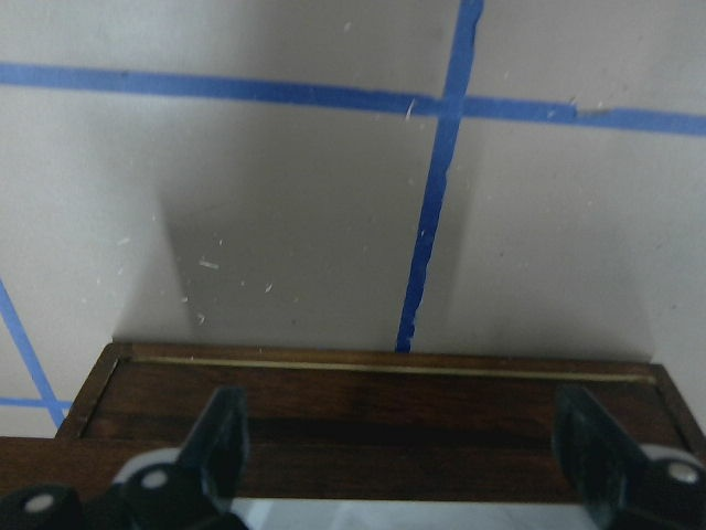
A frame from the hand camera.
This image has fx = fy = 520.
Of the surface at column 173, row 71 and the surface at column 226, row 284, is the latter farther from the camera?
yes
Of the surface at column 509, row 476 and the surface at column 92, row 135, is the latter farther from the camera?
yes
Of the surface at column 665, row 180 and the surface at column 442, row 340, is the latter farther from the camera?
yes
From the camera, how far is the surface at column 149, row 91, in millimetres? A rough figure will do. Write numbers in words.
two hundred twenty-eight millimetres
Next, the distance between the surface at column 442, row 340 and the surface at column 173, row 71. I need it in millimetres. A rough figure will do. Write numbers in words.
two hundred eleven millimetres
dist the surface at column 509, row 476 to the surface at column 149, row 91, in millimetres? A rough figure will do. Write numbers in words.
two hundred twenty millimetres
